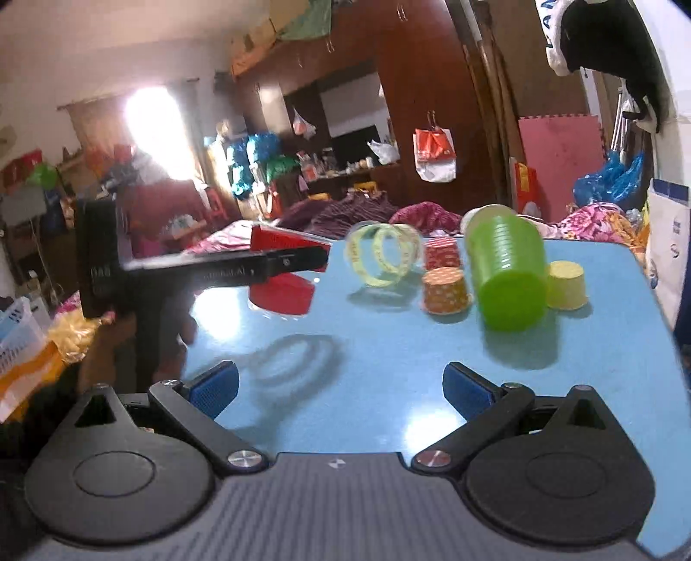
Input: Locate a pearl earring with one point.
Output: not in frame
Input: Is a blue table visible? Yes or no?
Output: yes
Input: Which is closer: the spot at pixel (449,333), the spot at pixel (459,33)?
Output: the spot at pixel (449,333)
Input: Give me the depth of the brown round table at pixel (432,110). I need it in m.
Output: brown round table not found
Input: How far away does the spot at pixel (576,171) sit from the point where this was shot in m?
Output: approximately 2.04 meters
